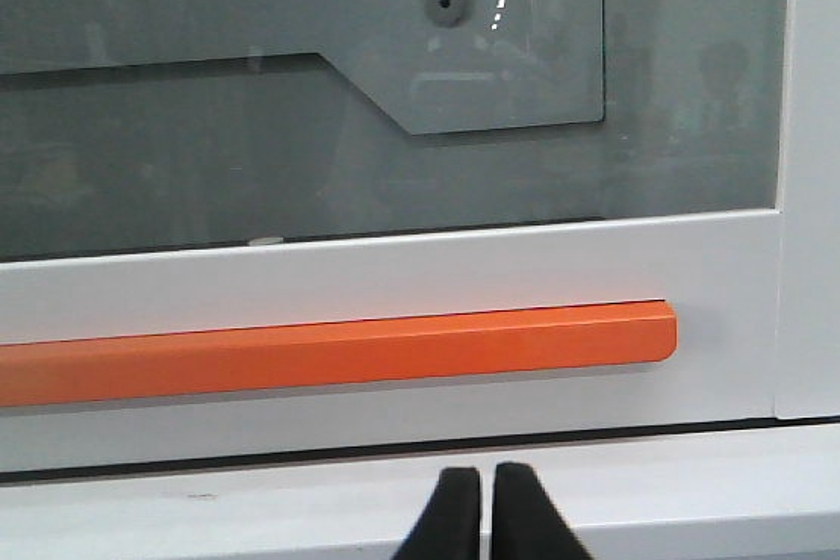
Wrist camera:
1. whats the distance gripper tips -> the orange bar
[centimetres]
27.4 cm from the fingertips.
